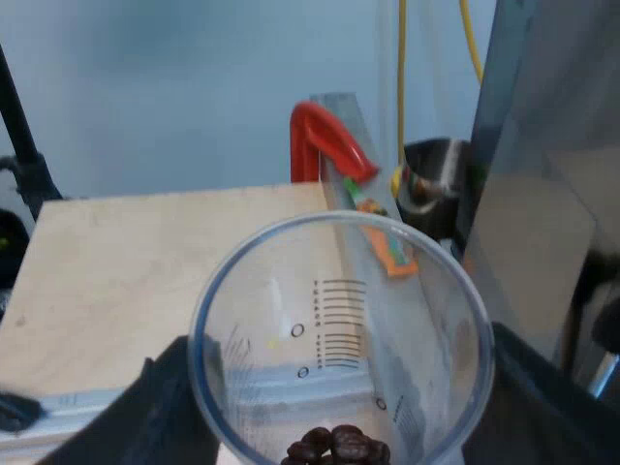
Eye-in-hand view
Which is farther away in this picture, the surface at [15, 220] or the red clamp near [325, 140]? Answer: the surface at [15, 220]
closest to cam between the surface at [388, 89] and the surface at [377, 212]? Answer: the surface at [377, 212]
Which one is farther, camera-wise: the surface at [324, 151] or the surface at [309, 87]? Answer: the surface at [309, 87]
Is the distance from the camera to the surface at [257, 29] smaller than the distance from the camera to the surface at [512, 221]? (Y/N) Answer: N
Please compute the straight-line distance between the surface at [15, 220] and the red clamp near [325, 140]. Answer: 85.2 centimetres
